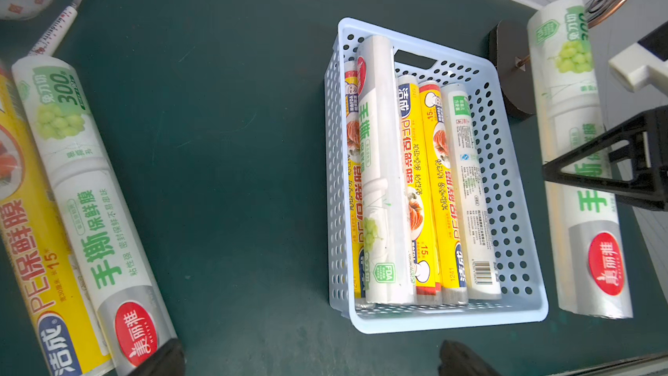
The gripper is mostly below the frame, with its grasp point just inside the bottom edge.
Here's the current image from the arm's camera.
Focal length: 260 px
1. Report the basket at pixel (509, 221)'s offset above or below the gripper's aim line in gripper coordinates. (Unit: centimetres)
8.2cm down
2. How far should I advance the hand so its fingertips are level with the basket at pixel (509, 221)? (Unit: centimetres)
approx. 24.2cm
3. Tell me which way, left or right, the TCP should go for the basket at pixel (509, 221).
right
